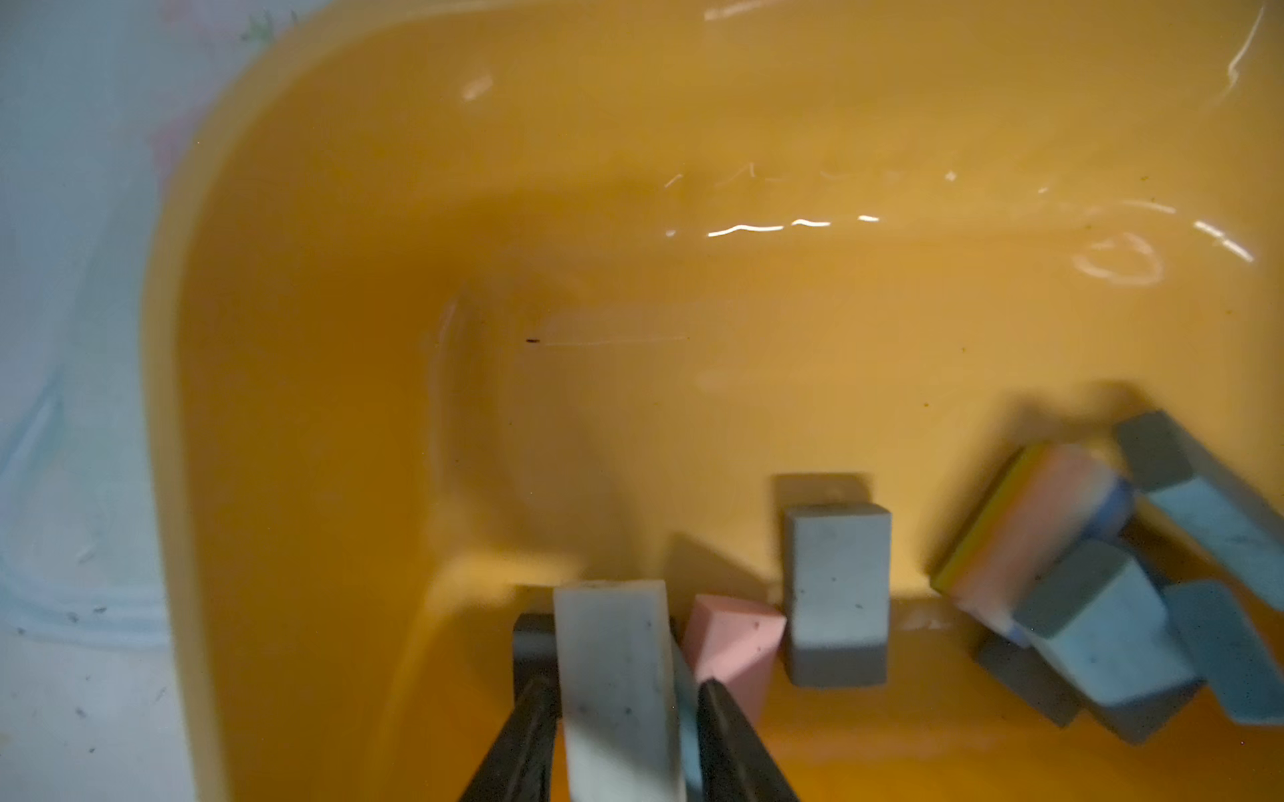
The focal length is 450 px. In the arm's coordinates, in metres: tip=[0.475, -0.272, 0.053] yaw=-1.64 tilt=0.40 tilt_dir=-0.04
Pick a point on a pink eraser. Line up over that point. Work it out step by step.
Pink eraser: pixel (733, 633)
Going straight down, the gripper lands at: (631, 674)
Gap right in the picture: about 0.025 m
Gap up in the picture: about -0.001 m
Picture right, in the arm's axes = (cos(yaw), sin(yaw)) = (cos(-1.64), sin(-1.64)) = (-0.069, -0.998)
Picture up, in the arm's axes = (-sin(yaw), cos(yaw)) = (0.998, -0.069)
Move = gap right * picture right + gap up * picture up = 0.025 * (-0.069, -0.998) + (-0.001) * (0.998, -0.069) = (-0.003, -0.025) m
New position = tip + move = (0.475, -0.272) + (-0.003, -0.025) = (0.472, -0.297) m
Distance to move = sqrt((-0.003)^2 + (-0.025)^2) = 0.025 m
Lined up to begin with (within 0.02 m)? 0.025 >= 0.02, so no
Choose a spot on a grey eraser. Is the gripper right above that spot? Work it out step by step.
Grey eraser: pixel (836, 539)
Going straight down, the gripper lands at: (631, 674)
Gap right in the picture: about 0.051 m
Gap up in the picture: about 0.022 m
Picture right, in the arm's axes = (cos(yaw), sin(yaw)) = (cos(-1.64), sin(-1.64)) = (-0.069, -0.998)
Picture up, in the arm's axes = (-sin(yaw), cos(yaw)) = (0.998, -0.069)
Move = gap right * picture right + gap up * picture up = 0.051 * (-0.069, -0.998) + 0.022 * (0.998, -0.069) = (0.018, -0.052) m
New position = tip + move = (0.475, -0.272) + (0.018, -0.052) = (0.493, -0.324) m
Distance to move = sqrt(0.018^2 + (-0.052)^2) = 0.055 m
Lined up (within 0.02 m)? 0.055 >= 0.02, so no
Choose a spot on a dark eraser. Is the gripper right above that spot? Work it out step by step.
Dark eraser: pixel (1014, 663)
Going straight down, the gripper lands at: (631, 674)
Gap right in the picture: about 0.099 m
Gap up in the picture: about -0.010 m, after correcting for the viewing angle (in raw pixels, the point is above the landing spot)
Picture right, in the arm's axes = (cos(yaw), sin(yaw)) = (cos(-1.64), sin(-1.64)) = (-0.069, -0.998)
Picture up, in the arm's axes = (-sin(yaw), cos(yaw)) = (0.998, -0.069)
Move = gap right * picture right + gap up * picture up = 0.099 * (-0.069, -0.998) + (-0.010) * (0.998, -0.069) = (-0.017, -0.098) m
New position = tip + move = (0.475, -0.272) + (-0.017, -0.098) = (0.458, -0.370) m
Distance to move = sqrt((-0.017)^2 + (-0.098)^2) = 0.099 m
Lined up (within 0.02 m)? 0.099 >= 0.02, so no
